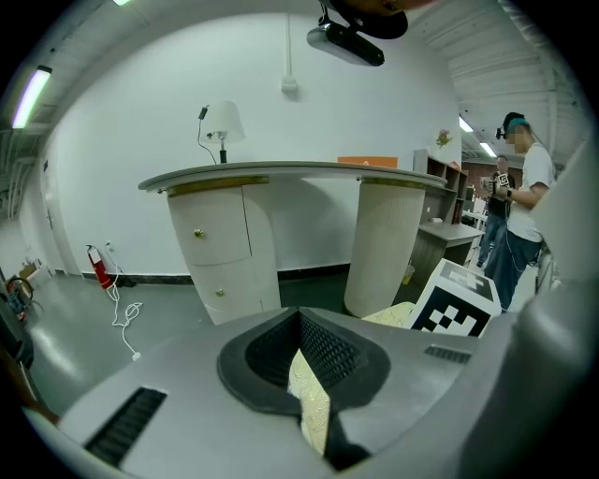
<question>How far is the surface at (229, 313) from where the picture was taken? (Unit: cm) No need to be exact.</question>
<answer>Around 50 cm.</answer>
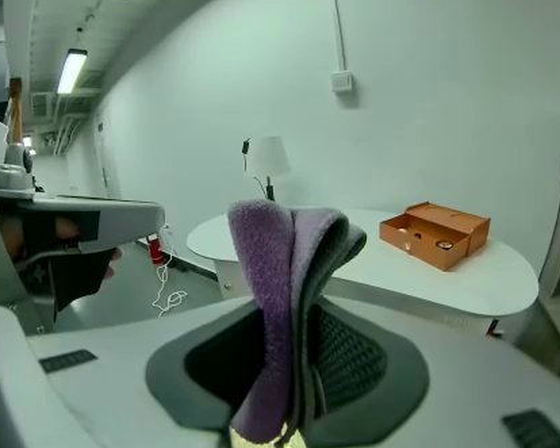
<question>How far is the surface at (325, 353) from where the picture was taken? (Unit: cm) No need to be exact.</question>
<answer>Around 9 cm.</answer>
